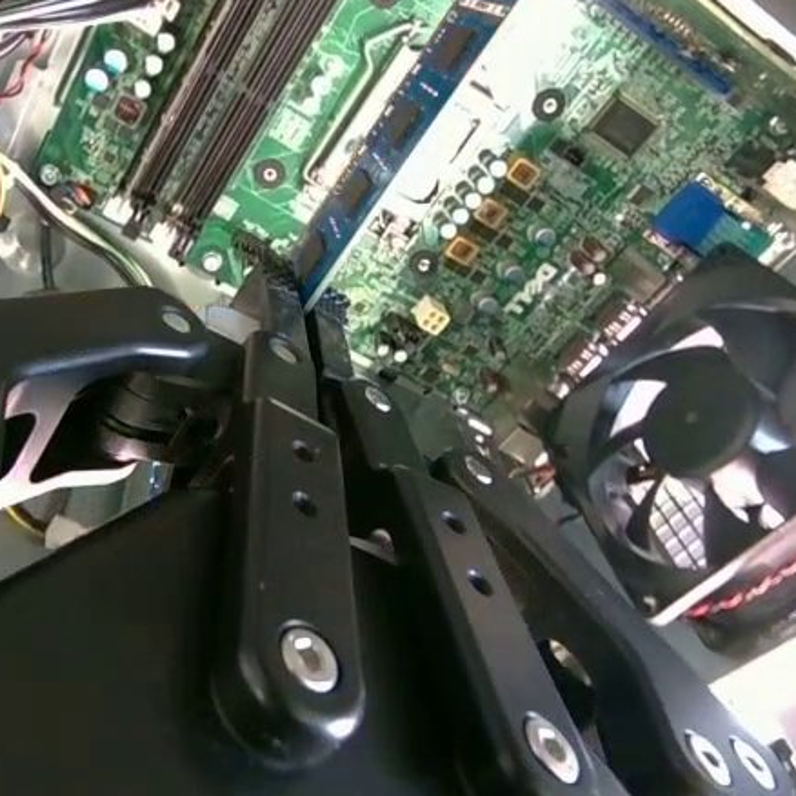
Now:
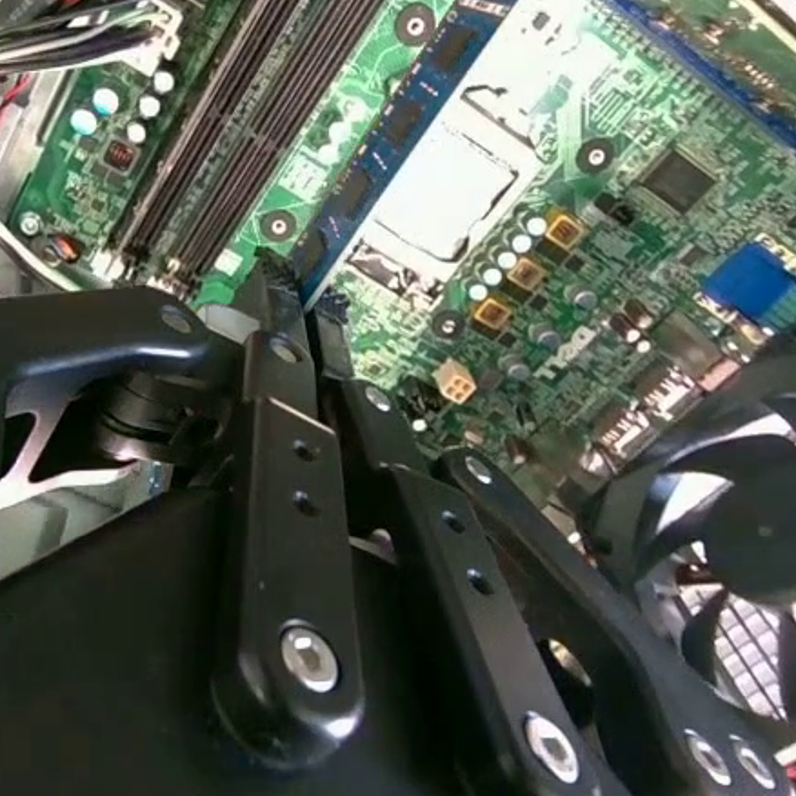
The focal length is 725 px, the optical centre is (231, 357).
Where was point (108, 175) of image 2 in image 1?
[118, 129]
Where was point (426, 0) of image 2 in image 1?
out of view
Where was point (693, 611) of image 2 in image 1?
[638, 502]
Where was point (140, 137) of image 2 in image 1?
[146, 92]
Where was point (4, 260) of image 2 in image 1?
[27, 209]
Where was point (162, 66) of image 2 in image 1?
[164, 27]
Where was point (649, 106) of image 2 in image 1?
[594, 58]
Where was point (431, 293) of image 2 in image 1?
[407, 233]
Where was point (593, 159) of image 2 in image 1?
[547, 107]
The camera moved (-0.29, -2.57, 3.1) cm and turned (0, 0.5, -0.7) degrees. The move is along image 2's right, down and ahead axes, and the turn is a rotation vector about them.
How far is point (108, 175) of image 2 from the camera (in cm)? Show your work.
Same point in image 1: (118, 129)
Lens distortion: small
Corrected for the turn = (118, 129) rotated by (0, -0.5, 0.7) degrees = (114, 127)
Disparity in y = 127 - 175 = -48 px
Pixels from centre = 127 - 357 = -230 px
Depth = (focal length · move down - pixels from centre · move ahead) / disparity = (725 · (-2.57) - (-230) · 3.1) / (-48) = (-1863.25 - (-713)) / (-48) = -1150.25 / (-48) = 24.0 cm
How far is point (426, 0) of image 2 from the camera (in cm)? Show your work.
Same point in image 1: out of view, so can't triangulate
Estimated depth ≈ 20.9 cm
